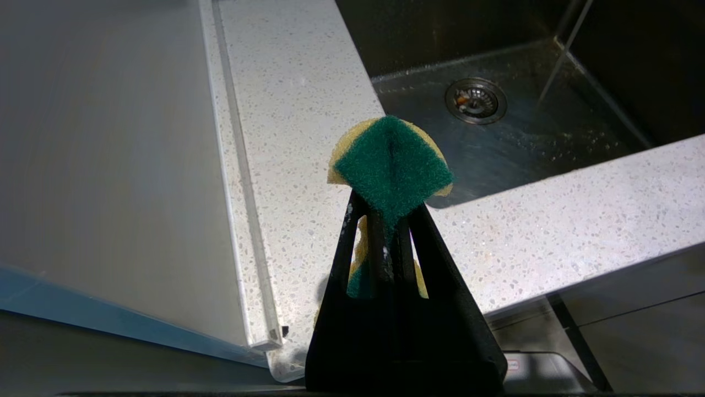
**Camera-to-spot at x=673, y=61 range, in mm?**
583 mm

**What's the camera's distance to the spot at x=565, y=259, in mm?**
313 mm

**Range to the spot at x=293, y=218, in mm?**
332 mm

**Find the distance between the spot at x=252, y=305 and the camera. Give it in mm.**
282 mm

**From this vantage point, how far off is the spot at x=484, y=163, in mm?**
629 mm

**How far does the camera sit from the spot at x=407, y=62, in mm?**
708 mm

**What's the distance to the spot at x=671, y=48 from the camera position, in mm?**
581 mm

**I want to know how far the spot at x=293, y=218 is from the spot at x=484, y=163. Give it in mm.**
422 mm

